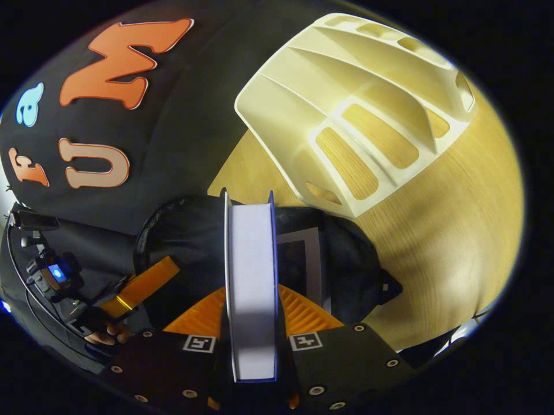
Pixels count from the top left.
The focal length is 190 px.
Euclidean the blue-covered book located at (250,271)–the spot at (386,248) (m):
0.201
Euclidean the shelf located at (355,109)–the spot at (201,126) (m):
0.470
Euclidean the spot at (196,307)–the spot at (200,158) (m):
0.675
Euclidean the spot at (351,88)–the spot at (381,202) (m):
0.260
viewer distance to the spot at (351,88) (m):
0.274
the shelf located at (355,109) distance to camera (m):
0.291
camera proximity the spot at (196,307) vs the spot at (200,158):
spot at (196,307)
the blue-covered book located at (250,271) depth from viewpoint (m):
0.115
